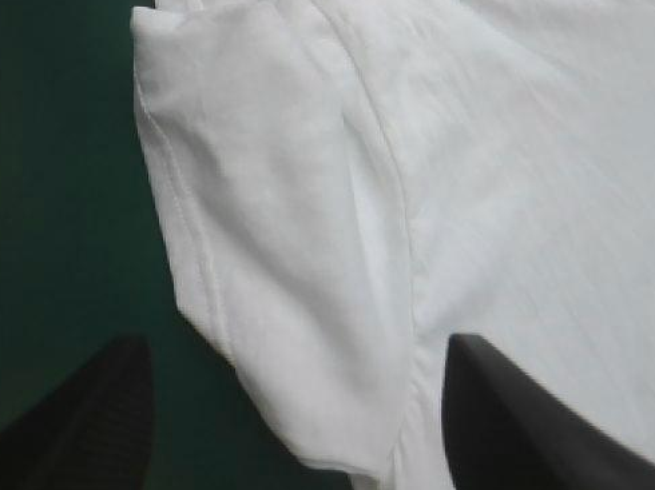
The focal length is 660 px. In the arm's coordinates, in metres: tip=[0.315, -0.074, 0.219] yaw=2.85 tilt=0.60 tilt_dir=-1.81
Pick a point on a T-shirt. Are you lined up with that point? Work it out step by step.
T-shirt: pixel (421, 130)
Where the gripper would land if it went straight down: (313, 373)
Error right in the picture ≈ 0.045 m
Error up in the picture ≈ 0.092 m
Picture right, in the arm's axes = (cos(yaw), sin(yaw)) = (cos(2.85), sin(2.85)) = (-0.958, 0.287)
Picture up, in the arm's axes = (-sin(yaw), cos(yaw)) = (-0.287, -0.958)
Move = error right * picture right + error up * picture up = 0.045 * (-0.958, 0.287) + 0.092 * (-0.287, -0.958) = (-0.070, -0.075) m
Goal = tip + move = (0.315, -0.074) + (-0.070, -0.075) = (0.245, -0.149) m
Length of the move = sqrt((-0.070)^2 + (-0.075)^2) = 0.103 m
Lined up (within 0.02 m)? 0.103 >= 0.02, so no
